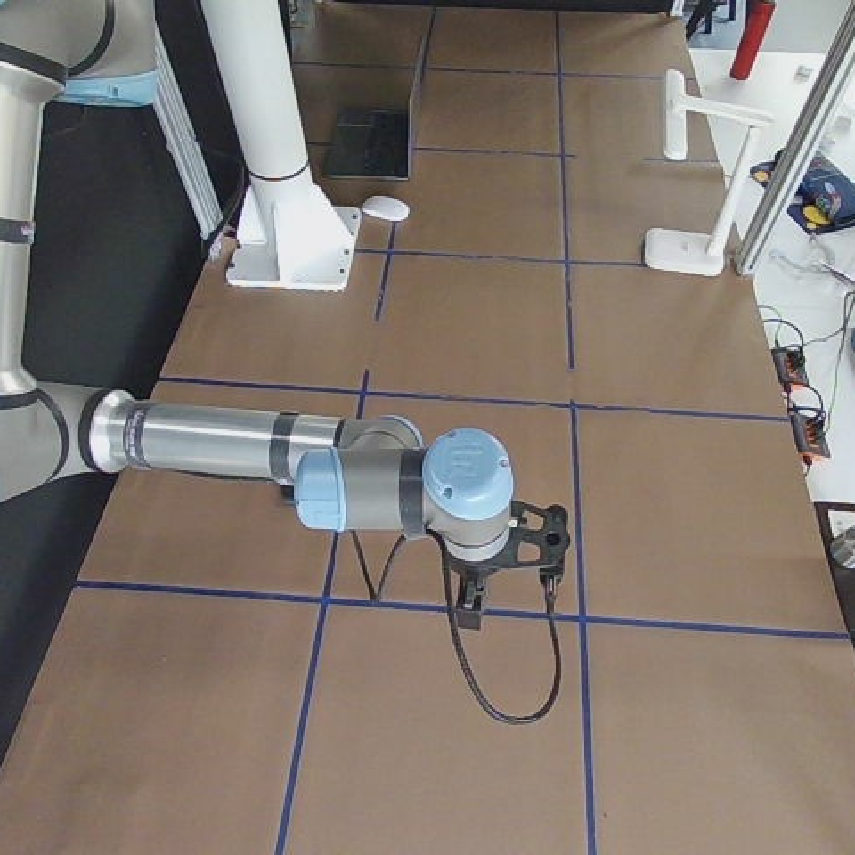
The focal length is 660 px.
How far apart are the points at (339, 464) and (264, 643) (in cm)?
53.0
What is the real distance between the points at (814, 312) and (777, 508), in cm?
63.5
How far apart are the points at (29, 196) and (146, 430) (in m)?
0.252
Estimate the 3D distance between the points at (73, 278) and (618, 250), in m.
1.102
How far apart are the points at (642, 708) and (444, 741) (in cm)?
28.4
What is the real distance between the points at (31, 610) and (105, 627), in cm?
19.0
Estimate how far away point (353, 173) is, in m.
1.641
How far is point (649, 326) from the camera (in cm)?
135.4
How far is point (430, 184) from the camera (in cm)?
162.7
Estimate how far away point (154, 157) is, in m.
1.351
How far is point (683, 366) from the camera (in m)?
1.299
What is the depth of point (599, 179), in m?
1.645
